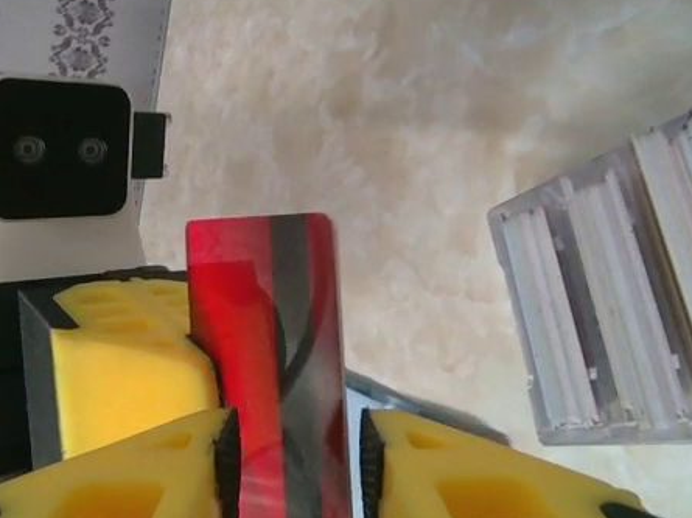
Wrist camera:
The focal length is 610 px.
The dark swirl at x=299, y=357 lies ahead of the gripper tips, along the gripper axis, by 12 millimetres.
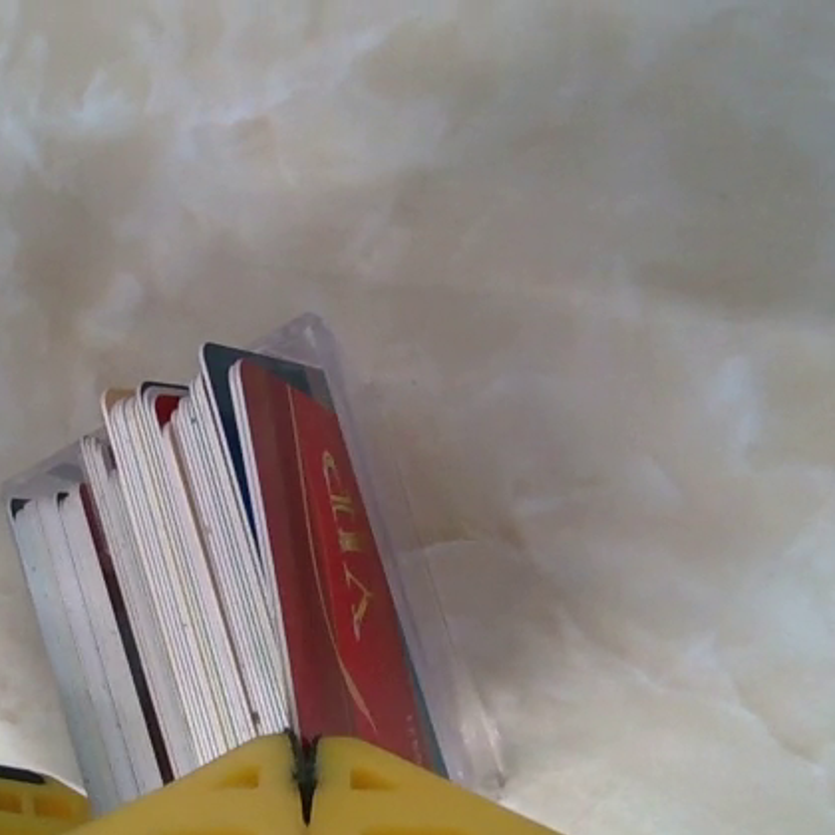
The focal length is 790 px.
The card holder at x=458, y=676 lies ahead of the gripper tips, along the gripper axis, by 75 millimetres.
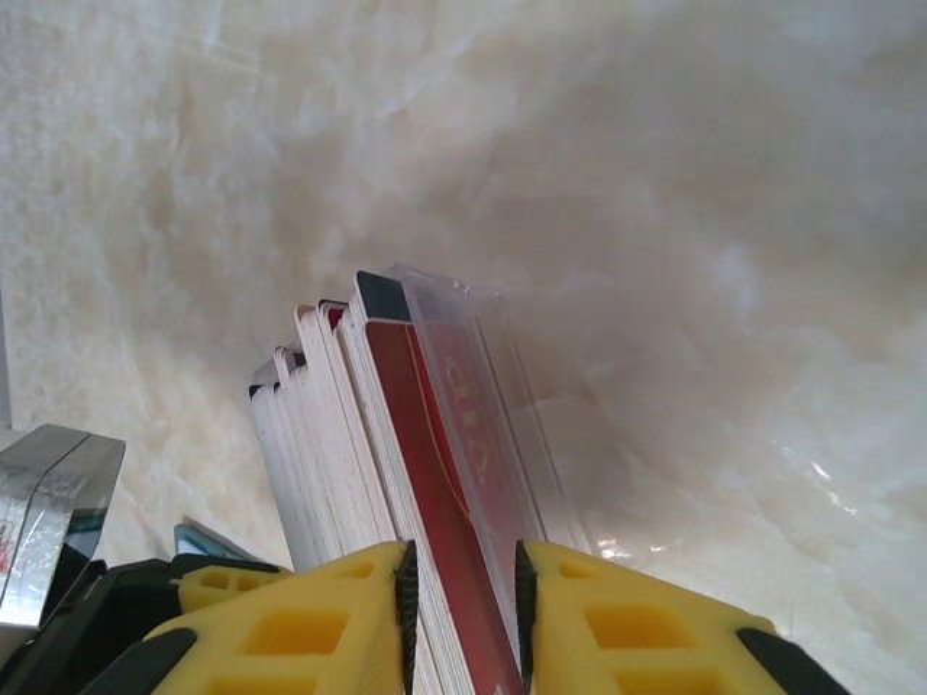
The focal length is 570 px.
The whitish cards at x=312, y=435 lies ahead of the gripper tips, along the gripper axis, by 53 millimetres.
